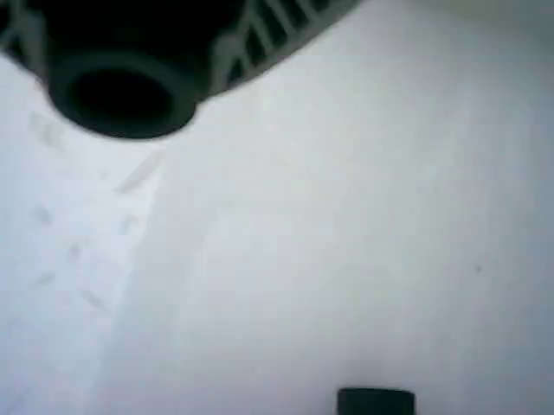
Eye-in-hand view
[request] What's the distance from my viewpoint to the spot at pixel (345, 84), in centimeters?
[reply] 13.9 centimeters
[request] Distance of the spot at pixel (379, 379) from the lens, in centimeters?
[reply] 15.8 centimeters
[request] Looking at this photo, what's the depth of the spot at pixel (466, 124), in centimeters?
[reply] 14.4 centimeters
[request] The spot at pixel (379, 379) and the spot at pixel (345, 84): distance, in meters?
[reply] 0.116 meters
